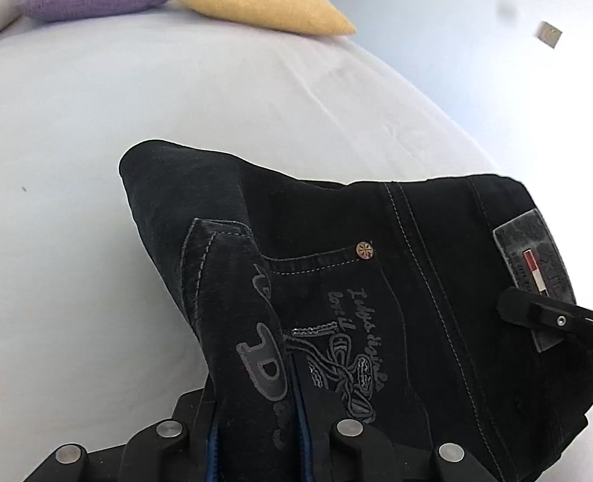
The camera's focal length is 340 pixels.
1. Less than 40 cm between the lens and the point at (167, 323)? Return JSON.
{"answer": true}
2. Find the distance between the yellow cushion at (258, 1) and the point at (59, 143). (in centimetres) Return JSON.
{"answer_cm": 72.3}
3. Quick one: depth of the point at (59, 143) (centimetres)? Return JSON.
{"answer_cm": 34.4}
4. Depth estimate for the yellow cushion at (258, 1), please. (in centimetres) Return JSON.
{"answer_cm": 77.8}
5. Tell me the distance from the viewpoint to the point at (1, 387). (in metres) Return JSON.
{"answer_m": 0.170}
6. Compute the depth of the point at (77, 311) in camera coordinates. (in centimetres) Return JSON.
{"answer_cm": 23.3}
